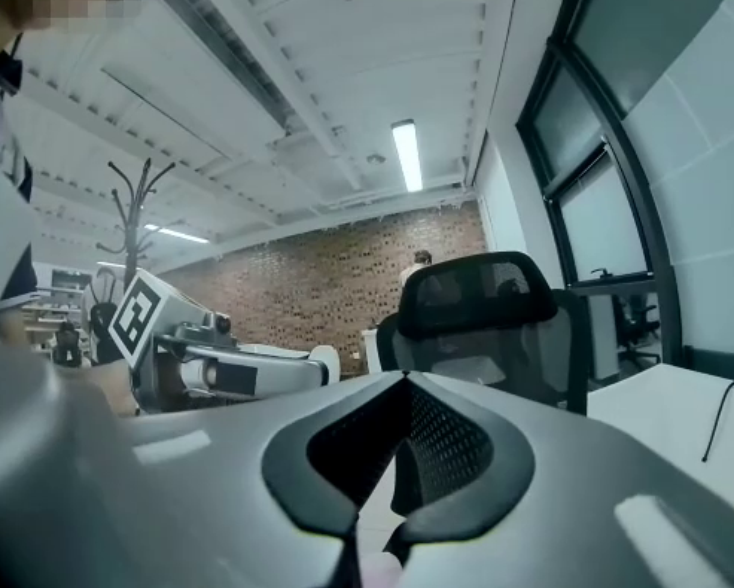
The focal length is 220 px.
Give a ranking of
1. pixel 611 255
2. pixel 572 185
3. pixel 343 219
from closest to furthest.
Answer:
pixel 611 255 < pixel 572 185 < pixel 343 219

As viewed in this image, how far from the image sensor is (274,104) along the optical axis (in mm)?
1460

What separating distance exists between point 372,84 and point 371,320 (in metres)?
2.917

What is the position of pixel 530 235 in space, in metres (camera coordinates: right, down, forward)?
(1.367, -0.470, 1.535)

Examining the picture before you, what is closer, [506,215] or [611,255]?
[611,255]

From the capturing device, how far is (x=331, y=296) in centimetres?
360.4

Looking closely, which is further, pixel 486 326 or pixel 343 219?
pixel 343 219

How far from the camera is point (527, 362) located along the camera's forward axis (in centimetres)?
41.0

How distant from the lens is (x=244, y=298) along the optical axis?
4169 mm

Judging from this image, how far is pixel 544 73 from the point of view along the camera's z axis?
879mm

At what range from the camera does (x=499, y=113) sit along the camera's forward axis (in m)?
1.462

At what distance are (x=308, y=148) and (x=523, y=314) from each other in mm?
2725

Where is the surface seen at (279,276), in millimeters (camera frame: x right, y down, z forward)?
(-1550, -292, 3934)

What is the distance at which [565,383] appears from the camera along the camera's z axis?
0.359 metres

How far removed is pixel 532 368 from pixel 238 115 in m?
2.237

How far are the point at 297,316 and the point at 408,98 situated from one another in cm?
342.5

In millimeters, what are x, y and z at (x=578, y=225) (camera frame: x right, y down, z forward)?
(1563, -482, 1177)

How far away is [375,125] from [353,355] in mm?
3075

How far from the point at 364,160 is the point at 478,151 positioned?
4.709 ft

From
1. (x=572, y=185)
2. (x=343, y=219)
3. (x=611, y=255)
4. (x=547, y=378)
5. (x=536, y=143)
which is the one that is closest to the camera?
(x=547, y=378)

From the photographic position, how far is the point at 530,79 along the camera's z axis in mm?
999

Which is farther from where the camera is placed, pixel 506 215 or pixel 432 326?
pixel 506 215

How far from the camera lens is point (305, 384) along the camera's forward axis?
0.530 feet
